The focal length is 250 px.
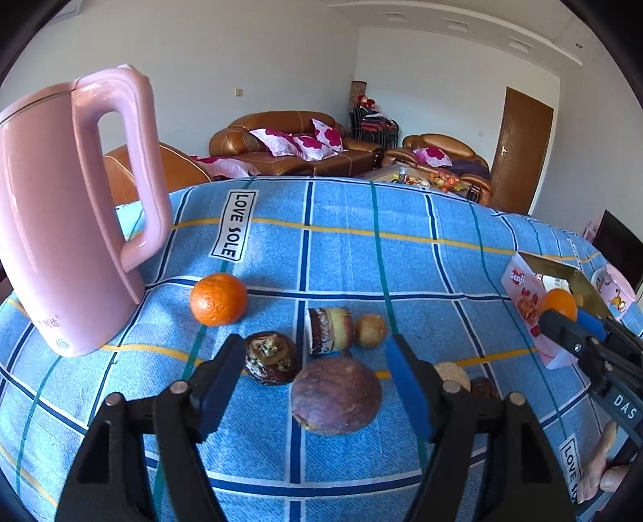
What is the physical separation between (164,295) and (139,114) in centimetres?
15.7

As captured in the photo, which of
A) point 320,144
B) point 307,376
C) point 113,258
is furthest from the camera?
point 320,144

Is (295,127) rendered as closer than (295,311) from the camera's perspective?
No

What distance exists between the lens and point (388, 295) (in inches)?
8.88

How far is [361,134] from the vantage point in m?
3.36

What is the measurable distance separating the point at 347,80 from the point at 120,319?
4548mm

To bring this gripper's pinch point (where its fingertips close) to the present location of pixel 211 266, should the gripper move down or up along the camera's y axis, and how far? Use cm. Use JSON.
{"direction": "up", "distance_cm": 4.3}

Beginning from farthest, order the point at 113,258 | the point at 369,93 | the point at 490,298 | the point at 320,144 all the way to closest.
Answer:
the point at 369,93
the point at 320,144
the point at 490,298
the point at 113,258

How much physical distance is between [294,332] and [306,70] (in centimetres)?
357.9

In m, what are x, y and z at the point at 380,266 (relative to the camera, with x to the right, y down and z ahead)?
(0.068, -0.008, 0.247)

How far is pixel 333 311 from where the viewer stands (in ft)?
0.55

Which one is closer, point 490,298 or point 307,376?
point 307,376

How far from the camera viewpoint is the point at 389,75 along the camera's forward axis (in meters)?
3.02

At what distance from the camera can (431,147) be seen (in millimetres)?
2892

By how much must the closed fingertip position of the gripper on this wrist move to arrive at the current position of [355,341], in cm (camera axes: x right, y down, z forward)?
(3.1, 1.7, 5.1)

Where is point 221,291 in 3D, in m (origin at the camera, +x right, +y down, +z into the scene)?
(-0.068, 0.012, 0.170)

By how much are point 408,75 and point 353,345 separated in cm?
457.2

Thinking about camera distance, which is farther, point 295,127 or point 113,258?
point 295,127

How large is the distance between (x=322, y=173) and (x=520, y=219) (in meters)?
1.97

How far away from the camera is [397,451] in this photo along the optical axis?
11.6 cm

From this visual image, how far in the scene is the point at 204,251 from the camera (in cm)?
23.4

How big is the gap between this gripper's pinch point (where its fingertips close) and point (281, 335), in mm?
36

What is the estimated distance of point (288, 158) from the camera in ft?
6.06

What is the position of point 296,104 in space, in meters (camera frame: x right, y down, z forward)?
(-0.229, -2.225, 2.644)

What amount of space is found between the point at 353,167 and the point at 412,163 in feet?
3.18

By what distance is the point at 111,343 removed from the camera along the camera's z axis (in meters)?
0.15

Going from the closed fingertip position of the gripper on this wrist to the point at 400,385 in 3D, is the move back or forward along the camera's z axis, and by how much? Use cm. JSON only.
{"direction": "back", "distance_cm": 4.3}
